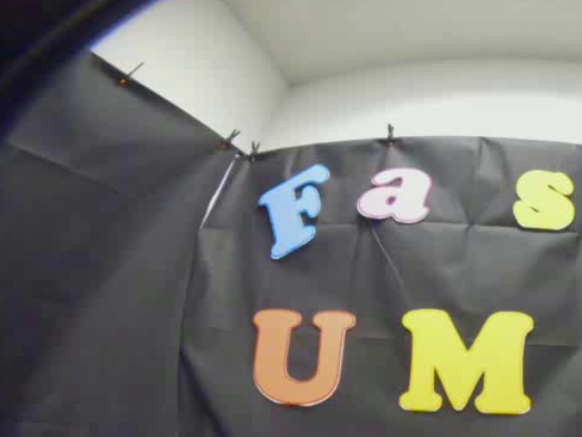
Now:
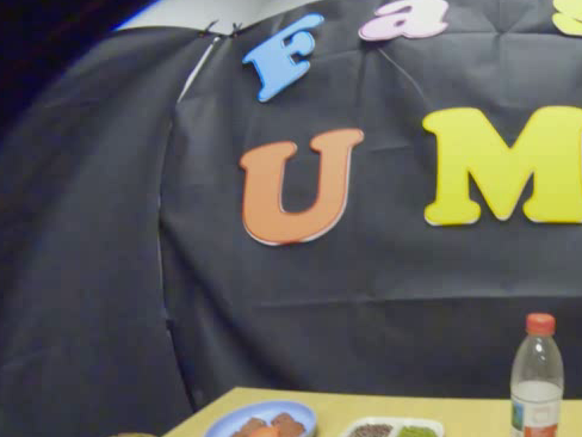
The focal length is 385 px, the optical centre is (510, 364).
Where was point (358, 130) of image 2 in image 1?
[351, 315]
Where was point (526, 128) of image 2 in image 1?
[481, 331]
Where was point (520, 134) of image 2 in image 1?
[476, 337]
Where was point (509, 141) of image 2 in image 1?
[467, 343]
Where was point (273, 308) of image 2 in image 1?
out of view
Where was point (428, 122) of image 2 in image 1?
[406, 320]
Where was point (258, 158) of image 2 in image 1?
[268, 319]
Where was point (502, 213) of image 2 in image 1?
[458, 404]
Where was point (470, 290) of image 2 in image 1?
out of view
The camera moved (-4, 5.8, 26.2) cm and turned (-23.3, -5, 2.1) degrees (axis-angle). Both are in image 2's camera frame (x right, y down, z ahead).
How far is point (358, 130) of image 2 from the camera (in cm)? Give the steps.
In image 1: (351, 315)
Lens distortion: too large to triangulate
Estimated depth ≈ 64.4 cm
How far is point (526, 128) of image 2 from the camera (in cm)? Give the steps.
In image 1: (481, 331)
Lens distortion: too large to triangulate
Estimated depth ≈ 66.0 cm
